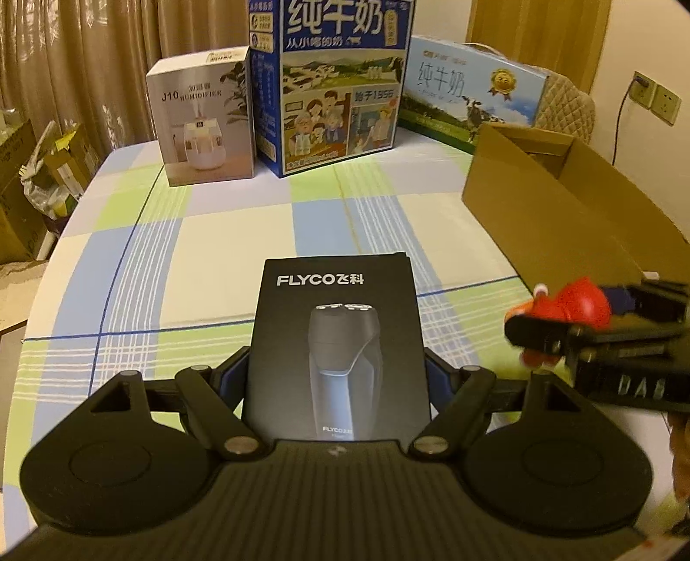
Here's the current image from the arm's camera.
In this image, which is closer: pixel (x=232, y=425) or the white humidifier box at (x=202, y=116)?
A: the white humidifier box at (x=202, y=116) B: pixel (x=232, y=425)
B
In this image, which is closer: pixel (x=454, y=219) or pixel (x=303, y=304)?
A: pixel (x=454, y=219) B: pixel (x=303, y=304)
B
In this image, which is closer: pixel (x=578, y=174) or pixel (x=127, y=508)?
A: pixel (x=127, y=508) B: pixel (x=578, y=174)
A
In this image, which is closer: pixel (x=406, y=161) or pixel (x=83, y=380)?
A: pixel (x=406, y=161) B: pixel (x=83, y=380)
B
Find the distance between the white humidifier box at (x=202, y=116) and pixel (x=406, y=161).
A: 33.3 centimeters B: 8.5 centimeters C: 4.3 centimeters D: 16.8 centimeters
A
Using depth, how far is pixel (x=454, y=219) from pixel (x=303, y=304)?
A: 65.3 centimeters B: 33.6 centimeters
B
